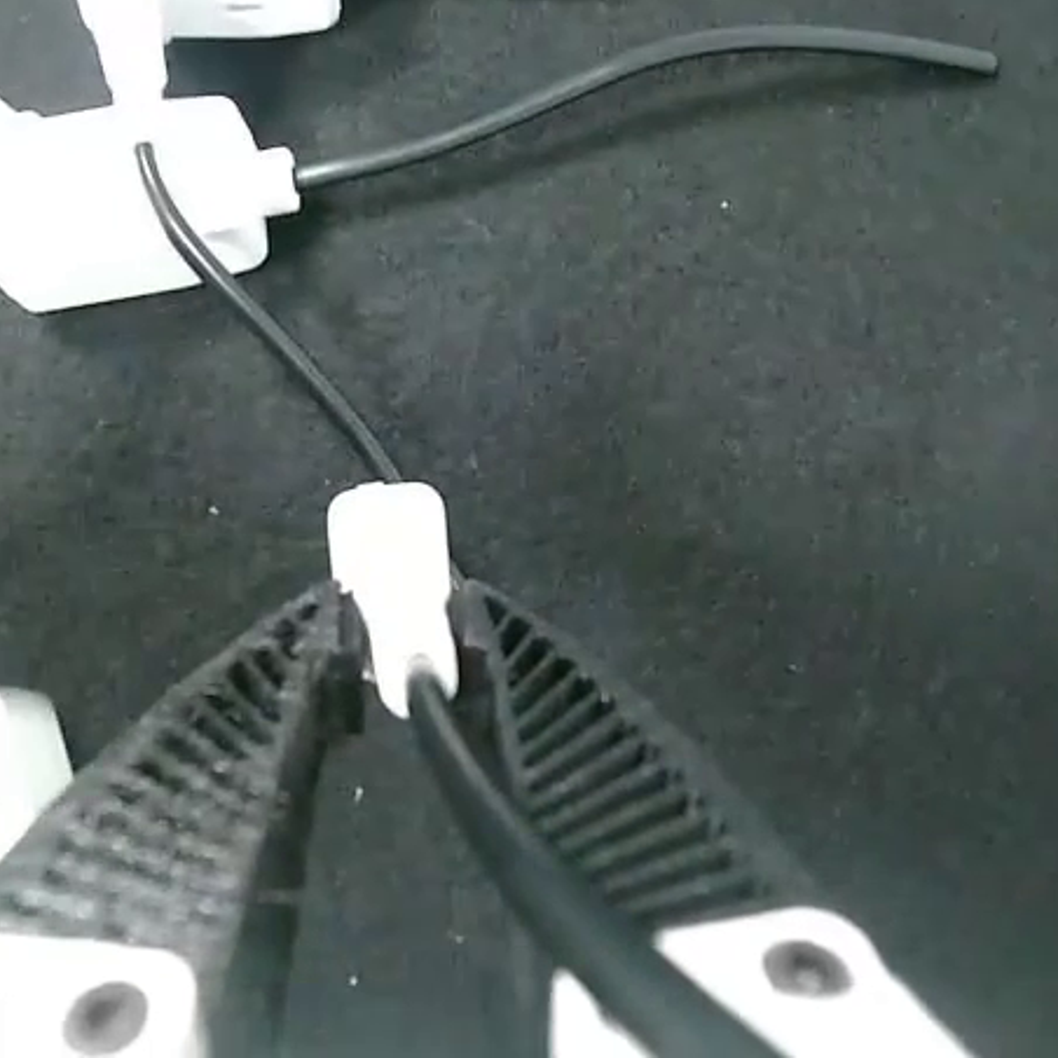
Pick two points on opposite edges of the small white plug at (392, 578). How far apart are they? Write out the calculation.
Real span ≈ 3.0 cm
Endpoints: (383, 483), (406, 716)
Span in the image = sqrt((406 - 383)^2 + (716 - 483)^2) = 234 px
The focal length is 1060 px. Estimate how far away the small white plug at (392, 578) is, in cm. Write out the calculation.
Distance = focal length * real span / span in the image = 1060 * 3.0 / 234 = 13.6 cm
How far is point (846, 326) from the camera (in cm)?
18.2
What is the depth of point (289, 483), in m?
0.189
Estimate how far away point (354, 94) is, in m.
0.205
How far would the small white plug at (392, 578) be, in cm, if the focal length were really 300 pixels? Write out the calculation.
Distance = focal length * real span / span in the image = 300 * 3.0 / 234 = 3.8 cm
